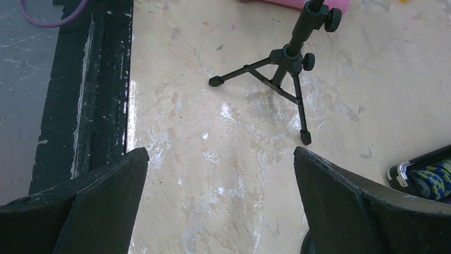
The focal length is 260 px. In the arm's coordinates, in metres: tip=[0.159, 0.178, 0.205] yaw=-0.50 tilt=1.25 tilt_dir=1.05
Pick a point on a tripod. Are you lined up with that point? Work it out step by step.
Tripod: pixel (286, 57)
Going straight down, the gripper lands at: (211, 208)
Error right in the image ~ 0.082 m
Error up in the image ~ 0.156 m
Image right, in the arm's axes = (cos(yaw), sin(yaw)) = (cos(-0.50), sin(-0.50)) = (0.878, -0.479)
Image up, in the arm's axes = (-sin(yaw), cos(yaw)) = (0.479, 0.878)
Move = error right * image right + error up * image up = 0.082 * (0.878, -0.479) + 0.156 * (0.479, 0.878) = (0.147, 0.098) m
Target = tip + move = (0.159, 0.178) + (0.147, 0.098) = (0.306, 0.276) m
Length of the move = sqrt(0.147**2 + 0.098**2) = 0.177 m
Lined up (within 0.02 m)? 0.177 >= 0.02, so no
